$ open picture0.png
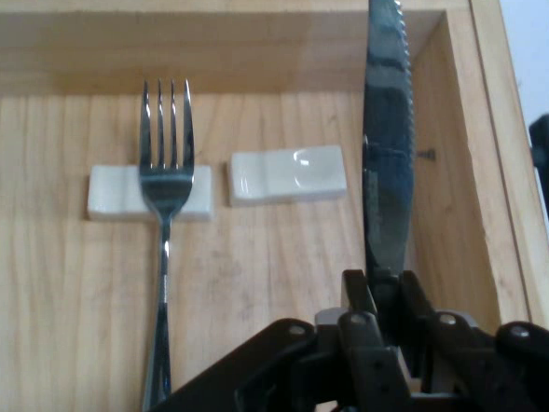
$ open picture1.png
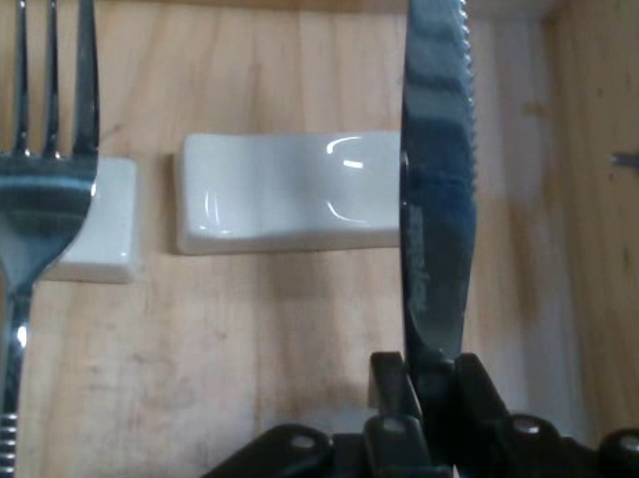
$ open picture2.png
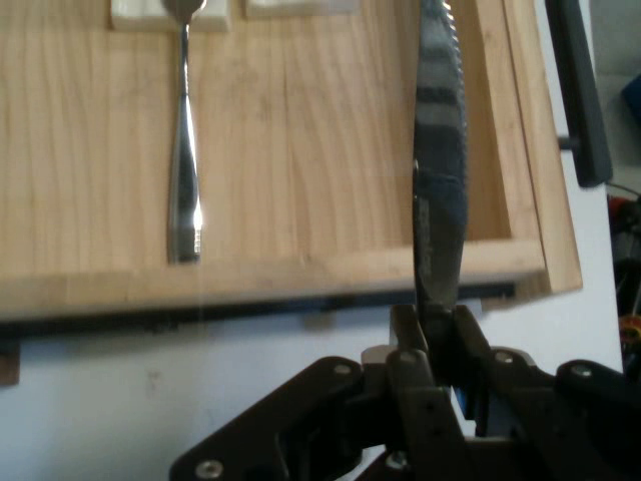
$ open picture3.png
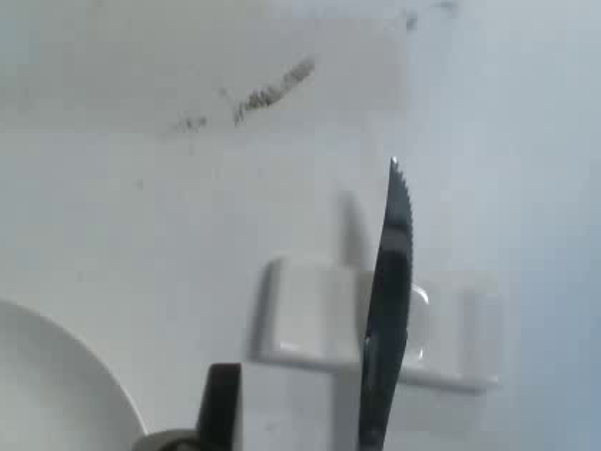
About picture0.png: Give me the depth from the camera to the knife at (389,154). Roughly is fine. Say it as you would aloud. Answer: seventeen centimetres
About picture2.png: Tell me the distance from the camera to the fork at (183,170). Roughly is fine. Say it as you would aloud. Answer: thirty-nine centimetres
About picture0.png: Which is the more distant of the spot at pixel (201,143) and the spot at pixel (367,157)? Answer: the spot at pixel (201,143)
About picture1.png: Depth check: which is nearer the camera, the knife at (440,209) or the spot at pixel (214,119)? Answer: the knife at (440,209)
